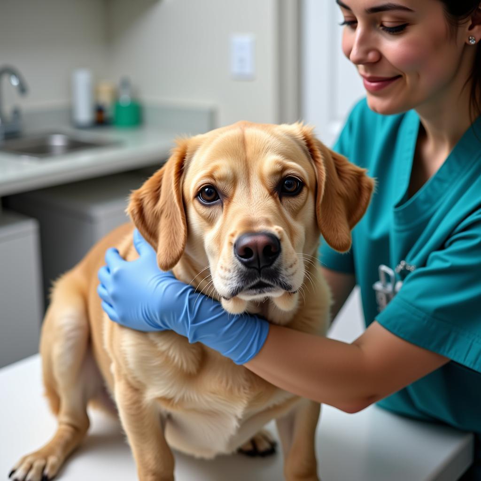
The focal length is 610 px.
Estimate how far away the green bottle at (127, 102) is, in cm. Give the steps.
Endpoints: (126, 77), (122, 128)
True size ~ 23.4 cm
Size in pixels = sqrt((126 - 122)**2 + (128 - 77)**2) = 51 px
Depth = focal length * true size / size in pixels = 610 * 23.4 / 51 = 279.9 cm
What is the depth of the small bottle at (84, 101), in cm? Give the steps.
Endpoints: (81, 68), (83, 127)
True size ~ 27.1 cm
Size in pixels = sqrt((83 - 81)**2 + (127 - 68)**2) = 59 px
Depth = focal length * true size / size in pixels = 610 * 27.1 / 59 = 280.2 cm
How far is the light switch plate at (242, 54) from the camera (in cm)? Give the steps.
Endpoints: (242, 34), (242, 79)
True size ~ 18.3 cm
Size in pixels = 79 - 34 = 45 px
Depth = focal length * true size / size in pixels = 610 * 18.3 / 45 = 248.1 cm
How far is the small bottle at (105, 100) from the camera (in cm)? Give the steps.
Endpoints: (106, 81), (104, 124)
True size ~ 20.5 cm
Size in pixels = sqrt((106 - 104)**2 + (124 - 81)**2) = 43 px
Depth = focal length * true size / size in pixels = 610 * 20.5 / 43 = 290.8 cm
